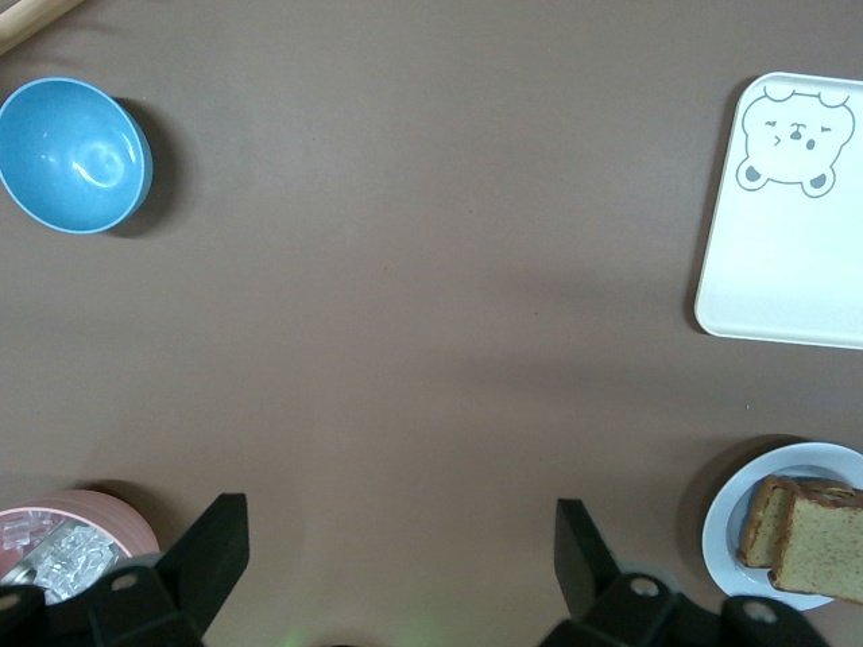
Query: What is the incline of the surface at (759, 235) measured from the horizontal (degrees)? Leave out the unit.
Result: 0
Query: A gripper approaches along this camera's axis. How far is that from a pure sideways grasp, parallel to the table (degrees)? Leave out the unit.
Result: 78
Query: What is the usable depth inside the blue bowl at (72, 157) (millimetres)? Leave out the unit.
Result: 37
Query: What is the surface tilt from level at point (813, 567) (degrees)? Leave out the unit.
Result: 17
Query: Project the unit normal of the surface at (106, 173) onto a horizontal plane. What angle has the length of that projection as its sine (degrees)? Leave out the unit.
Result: 4
